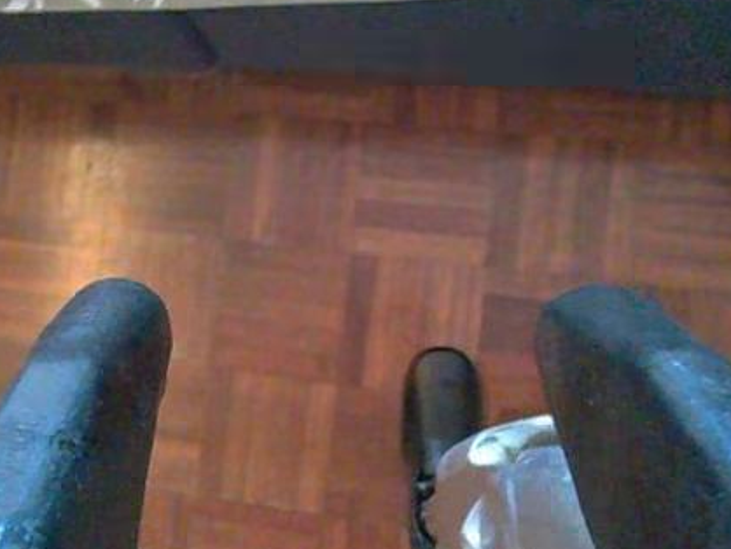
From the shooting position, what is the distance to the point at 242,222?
68.3 centimetres

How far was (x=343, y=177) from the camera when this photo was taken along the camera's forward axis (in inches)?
26.70

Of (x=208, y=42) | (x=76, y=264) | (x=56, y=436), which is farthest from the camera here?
(x=76, y=264)

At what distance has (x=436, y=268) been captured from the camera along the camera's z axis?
26.45 inches

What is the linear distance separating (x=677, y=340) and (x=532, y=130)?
61.5 cm

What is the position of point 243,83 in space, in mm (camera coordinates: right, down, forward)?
(-121, -189, 682)

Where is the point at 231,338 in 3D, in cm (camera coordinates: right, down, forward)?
(-13.3, 6.3, 68.2)

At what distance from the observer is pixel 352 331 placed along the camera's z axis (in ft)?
2.215

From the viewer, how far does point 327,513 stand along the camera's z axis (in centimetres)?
67.2

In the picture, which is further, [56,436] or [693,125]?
[693,125]

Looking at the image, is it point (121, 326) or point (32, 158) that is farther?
point (32, 158)

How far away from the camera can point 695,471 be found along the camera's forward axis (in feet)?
0.223

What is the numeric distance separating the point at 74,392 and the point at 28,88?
0.735 m

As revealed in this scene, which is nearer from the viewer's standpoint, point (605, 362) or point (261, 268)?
point (605, 362)

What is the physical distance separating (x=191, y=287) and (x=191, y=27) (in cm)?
25.1

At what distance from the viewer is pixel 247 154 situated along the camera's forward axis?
0.683m

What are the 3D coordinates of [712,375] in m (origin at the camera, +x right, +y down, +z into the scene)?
(0.036, 0.010, 0.075)

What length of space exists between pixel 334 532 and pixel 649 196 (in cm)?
43.1

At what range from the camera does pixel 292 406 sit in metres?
0.677

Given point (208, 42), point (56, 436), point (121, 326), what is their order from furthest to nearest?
point (208, 42), point (121, 326), point (56, 436)

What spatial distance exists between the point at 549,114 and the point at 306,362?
1.074ft

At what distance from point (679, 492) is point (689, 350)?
0.054 ft

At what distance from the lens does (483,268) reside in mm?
669
